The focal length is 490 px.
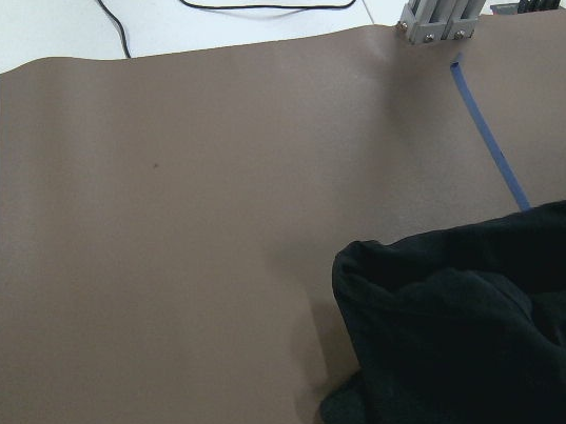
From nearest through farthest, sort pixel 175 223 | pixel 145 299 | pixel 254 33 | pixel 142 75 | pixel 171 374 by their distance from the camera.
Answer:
pixel 171 374
pixel 145 299
pixel 175 223
pixel 142 75
pixel 254 33

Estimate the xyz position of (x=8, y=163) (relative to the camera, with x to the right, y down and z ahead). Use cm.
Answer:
(-20.7, -3.7, 37.6)

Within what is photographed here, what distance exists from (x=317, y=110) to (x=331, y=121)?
1.5 centimetres

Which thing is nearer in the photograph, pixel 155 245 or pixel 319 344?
pixel 319 344

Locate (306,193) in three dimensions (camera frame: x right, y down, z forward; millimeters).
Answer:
(18, -15, 380)

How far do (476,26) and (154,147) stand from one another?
1.091 ft

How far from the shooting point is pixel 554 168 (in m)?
0.406

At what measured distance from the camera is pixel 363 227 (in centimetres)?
36.9

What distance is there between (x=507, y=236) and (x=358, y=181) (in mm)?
116

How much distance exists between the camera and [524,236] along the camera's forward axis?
33.8 centimetres

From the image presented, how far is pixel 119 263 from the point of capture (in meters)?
0.344

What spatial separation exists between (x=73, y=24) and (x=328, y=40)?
32.8 centimetres

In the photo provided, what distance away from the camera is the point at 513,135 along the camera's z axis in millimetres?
420

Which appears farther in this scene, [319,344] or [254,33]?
[254,33]

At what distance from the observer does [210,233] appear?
35.9 centimetres

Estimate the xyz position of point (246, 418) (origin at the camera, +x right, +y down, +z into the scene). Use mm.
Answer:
(-23, 127, 302)

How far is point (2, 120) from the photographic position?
39.4 cm

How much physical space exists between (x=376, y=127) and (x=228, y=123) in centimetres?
12.5

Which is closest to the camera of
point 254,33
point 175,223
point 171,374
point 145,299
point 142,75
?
point 171,374

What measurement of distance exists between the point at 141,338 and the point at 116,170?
0.434ft

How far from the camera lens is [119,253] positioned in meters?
0.348

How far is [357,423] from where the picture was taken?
0.298 metres

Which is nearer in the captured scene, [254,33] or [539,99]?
[539,99]
